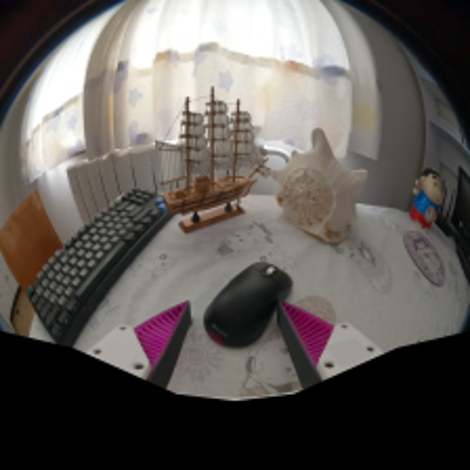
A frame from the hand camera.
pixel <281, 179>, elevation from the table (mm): 75
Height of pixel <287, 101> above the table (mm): 254
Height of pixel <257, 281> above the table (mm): 31
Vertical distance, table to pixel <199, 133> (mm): 169
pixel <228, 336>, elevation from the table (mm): 15
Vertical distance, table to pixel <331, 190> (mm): 89
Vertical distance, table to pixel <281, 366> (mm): 0
